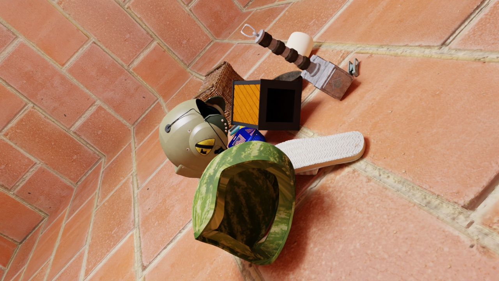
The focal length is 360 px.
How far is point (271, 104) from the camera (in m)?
1.007
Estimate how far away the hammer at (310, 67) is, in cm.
100.4
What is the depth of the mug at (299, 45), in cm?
135.3
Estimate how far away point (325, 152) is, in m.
0.842
